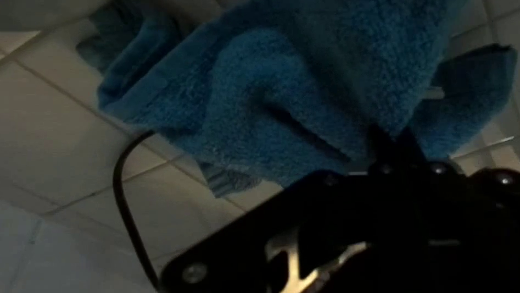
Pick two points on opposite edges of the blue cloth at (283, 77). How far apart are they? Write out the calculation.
True span ≈ 14.0 cm
Opposite edges: (111, 114), (447, 43)
Apparent span = √((447 − 111)² + (114 − 43)²) = 343 px
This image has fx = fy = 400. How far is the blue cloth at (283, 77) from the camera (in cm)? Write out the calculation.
Depth = focal length × true span ÷ apparent span = 400 × 14.0 ÷ 343 = 16.3 cm
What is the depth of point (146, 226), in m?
0.347
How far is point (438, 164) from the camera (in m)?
0.129
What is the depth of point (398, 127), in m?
0.156
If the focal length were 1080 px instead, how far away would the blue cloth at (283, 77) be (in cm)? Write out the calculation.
Depth = focal length × true span ÷ apparent span = 1080 × 14.0 ÷ 343 = 44.1 cm
